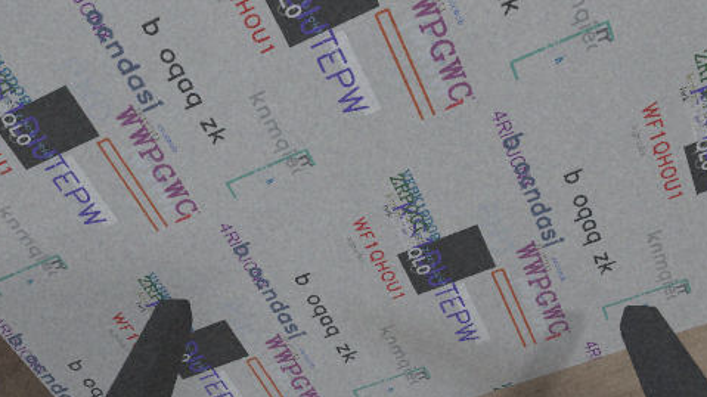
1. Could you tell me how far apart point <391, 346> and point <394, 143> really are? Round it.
Approximately 6 centimeters
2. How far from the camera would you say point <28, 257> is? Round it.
Approximately 16 centimeters
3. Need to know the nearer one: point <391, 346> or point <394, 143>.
Point <394, 143>
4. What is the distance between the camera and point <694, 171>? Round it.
Approximately 14 centimeters
